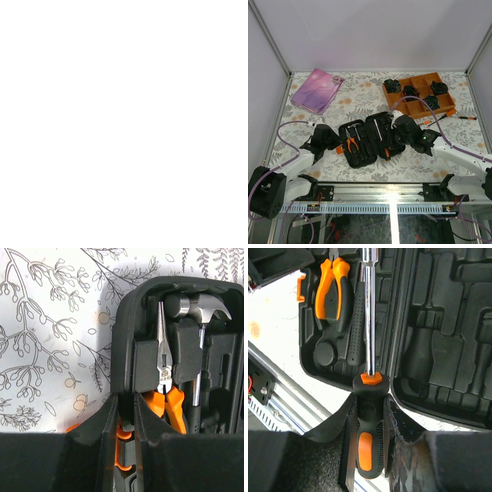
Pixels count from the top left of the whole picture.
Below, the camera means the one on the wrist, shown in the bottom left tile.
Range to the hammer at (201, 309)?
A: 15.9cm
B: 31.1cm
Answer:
A
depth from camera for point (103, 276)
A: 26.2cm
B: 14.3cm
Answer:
B
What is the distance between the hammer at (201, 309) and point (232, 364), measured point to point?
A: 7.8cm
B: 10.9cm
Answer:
A
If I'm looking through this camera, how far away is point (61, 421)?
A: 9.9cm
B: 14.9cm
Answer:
B
